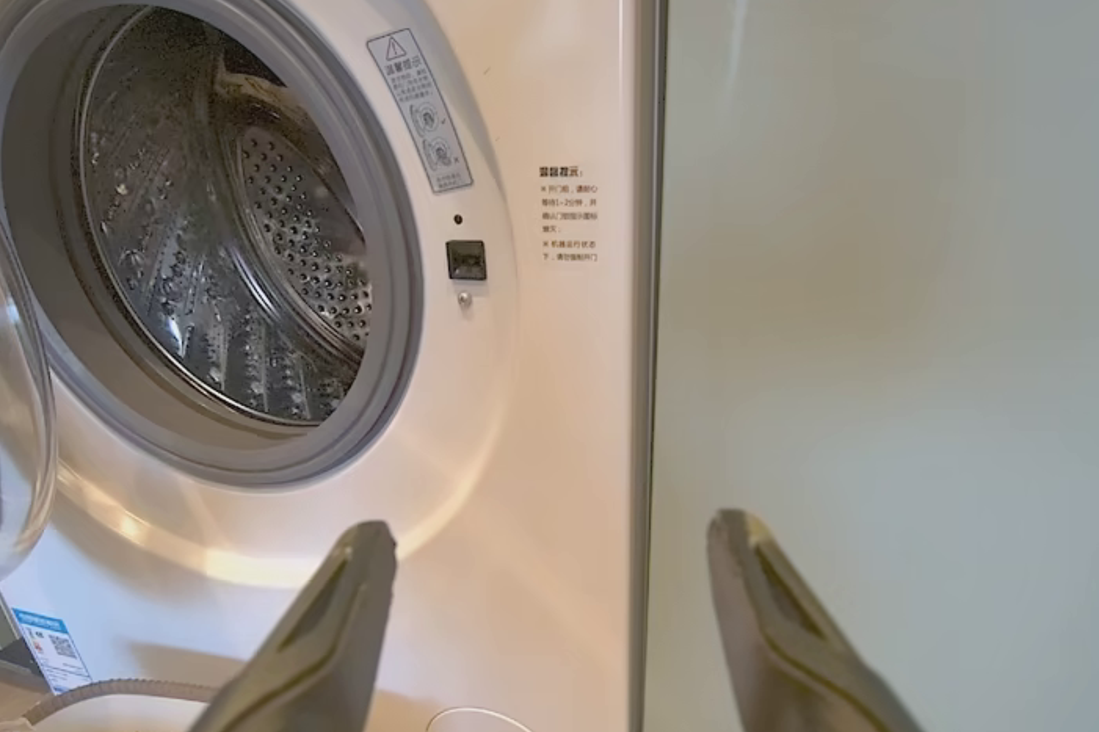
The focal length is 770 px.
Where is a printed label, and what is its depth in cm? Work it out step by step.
Position in the image: (394, 47)
Edges: (389, 35), (456, 188)
Apparent size = √((456 − 389)² + (188 − 35)²) = 167 px
Real size ≈ 8.0 cm
Distance from the camera = focal length × real size ÷ apparent size = 770 × 8.0 ÷ 167 = 36.9 cm
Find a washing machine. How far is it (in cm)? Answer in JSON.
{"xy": [422, 290], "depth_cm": 44.4}
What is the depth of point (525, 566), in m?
0.50
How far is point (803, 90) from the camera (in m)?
0.33
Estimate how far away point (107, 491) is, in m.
0.61
